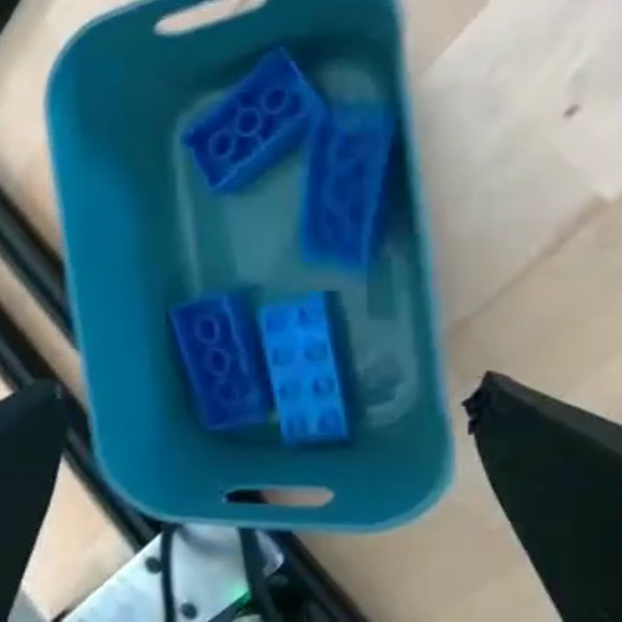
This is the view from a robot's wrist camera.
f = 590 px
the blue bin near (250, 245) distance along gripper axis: 187 mm.
